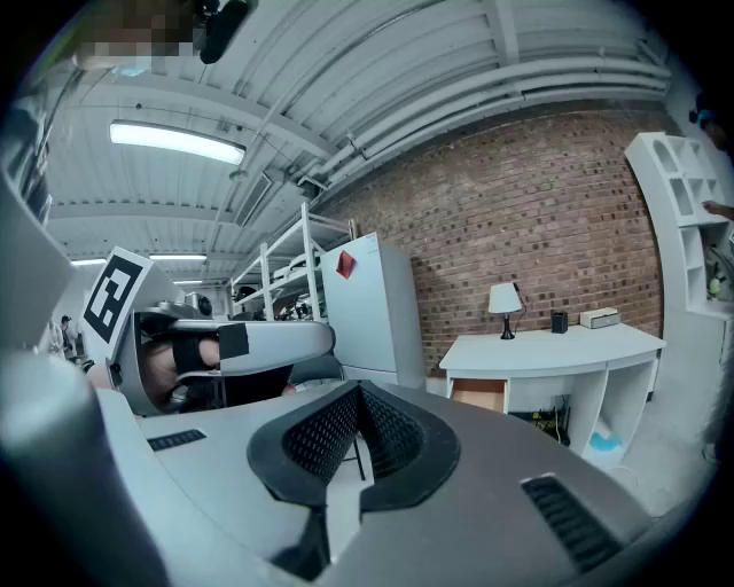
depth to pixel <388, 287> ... 102 cm
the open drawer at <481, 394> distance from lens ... 78 cm
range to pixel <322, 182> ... 178 cm
